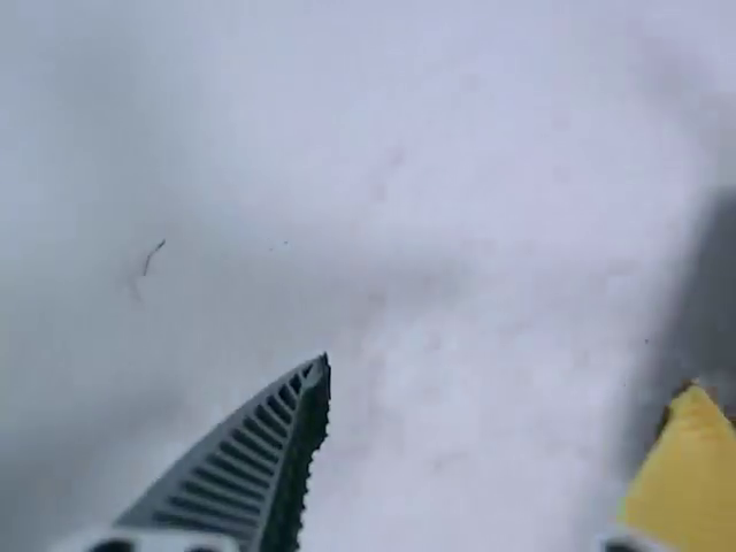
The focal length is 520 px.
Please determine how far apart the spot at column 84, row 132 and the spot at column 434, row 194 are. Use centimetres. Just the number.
12.5
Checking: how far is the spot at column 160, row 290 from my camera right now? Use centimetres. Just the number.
17.1
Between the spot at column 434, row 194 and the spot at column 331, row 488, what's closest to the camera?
spot at column 331, row 488
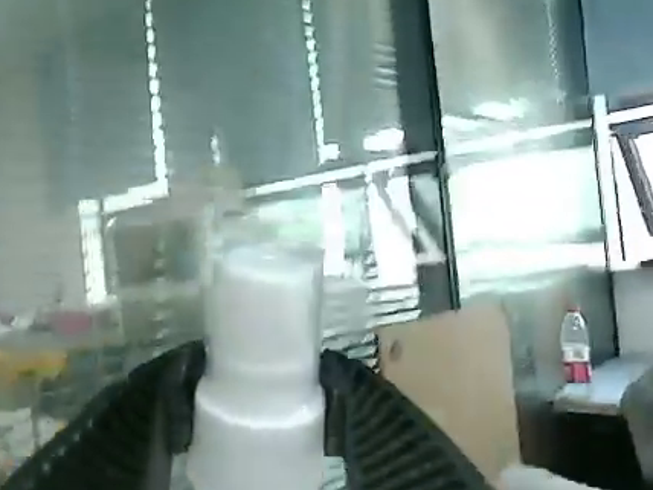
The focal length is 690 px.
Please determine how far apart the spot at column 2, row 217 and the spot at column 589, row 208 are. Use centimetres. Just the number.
143.4
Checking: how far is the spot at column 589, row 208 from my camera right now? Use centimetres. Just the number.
169.6
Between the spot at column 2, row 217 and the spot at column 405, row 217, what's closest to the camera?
spot at column 2, row 217
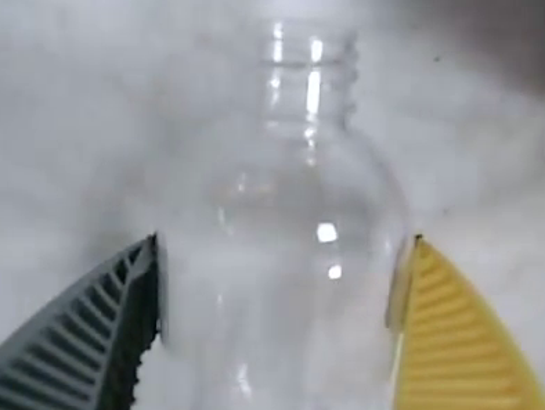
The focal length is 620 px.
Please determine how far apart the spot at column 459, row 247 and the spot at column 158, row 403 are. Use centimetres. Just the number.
7.5
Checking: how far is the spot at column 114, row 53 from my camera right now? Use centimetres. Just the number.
11.0
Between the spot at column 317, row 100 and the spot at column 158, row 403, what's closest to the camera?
spot at column 317, row 100
